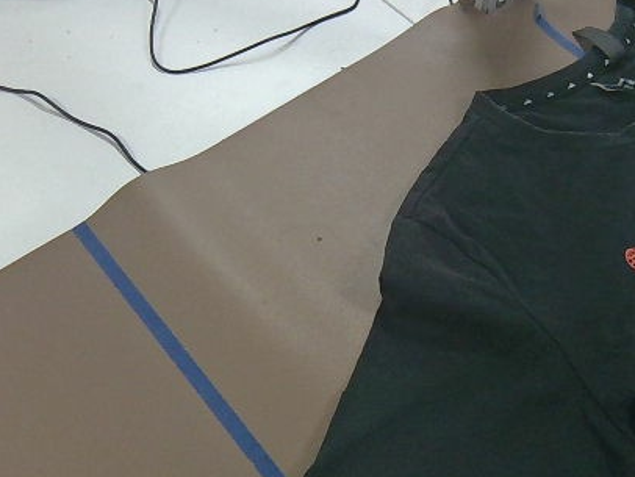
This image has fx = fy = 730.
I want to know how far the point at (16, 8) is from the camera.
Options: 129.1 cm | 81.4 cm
81.4 cm
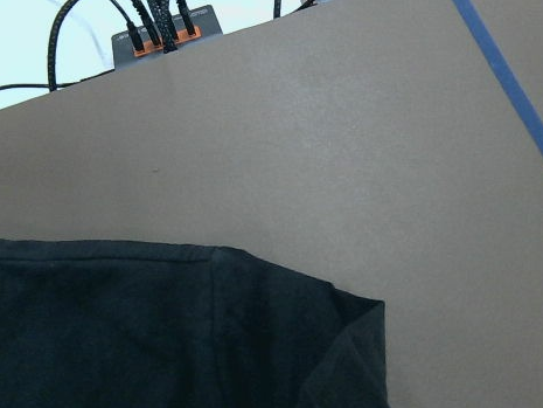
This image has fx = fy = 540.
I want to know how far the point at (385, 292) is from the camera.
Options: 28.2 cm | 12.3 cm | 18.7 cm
28.2 cm
